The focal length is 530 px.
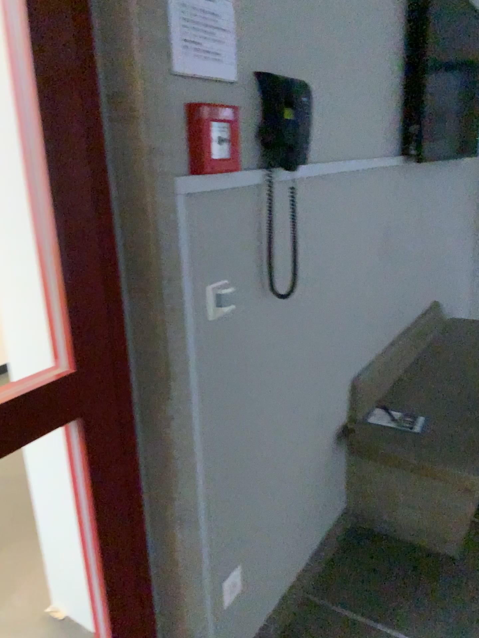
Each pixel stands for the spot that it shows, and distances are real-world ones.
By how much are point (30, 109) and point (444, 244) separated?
113 inches

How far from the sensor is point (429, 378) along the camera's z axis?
2363mm

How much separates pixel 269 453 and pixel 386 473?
657 mm

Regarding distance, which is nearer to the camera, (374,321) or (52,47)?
(52,47)

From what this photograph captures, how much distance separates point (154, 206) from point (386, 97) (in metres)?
1.56

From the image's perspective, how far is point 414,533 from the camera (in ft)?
6.59

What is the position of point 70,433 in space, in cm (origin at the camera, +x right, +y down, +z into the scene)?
(-32, 23, 102)

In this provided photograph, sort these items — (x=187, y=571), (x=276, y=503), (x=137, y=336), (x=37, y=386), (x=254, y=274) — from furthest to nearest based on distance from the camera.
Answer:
(x=276, y=503) → (x=254, y=274) → (x=187, y=571) → (x=137, y=336) → (x=37, y=386)

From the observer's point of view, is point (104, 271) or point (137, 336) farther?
point (137, 336)

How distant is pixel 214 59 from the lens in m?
1.12

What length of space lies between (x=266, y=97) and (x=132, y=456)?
0.86 meters

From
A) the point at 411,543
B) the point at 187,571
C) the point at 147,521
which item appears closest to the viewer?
the point at 147,521

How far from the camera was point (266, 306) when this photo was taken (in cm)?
149

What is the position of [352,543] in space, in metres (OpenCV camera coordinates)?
(0.44, 0.89, 2.04)

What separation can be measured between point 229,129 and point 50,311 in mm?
529

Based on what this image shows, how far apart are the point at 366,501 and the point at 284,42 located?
1.66 meters

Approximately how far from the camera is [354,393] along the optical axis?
2.15 metres

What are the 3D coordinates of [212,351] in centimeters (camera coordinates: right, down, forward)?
(-6, 9, 125)

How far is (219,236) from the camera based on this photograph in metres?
1.23

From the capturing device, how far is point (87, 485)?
1.03 meters

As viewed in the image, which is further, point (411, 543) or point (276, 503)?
point (411, 543)

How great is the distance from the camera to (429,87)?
11.8 ft

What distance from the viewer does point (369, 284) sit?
2.25 meters
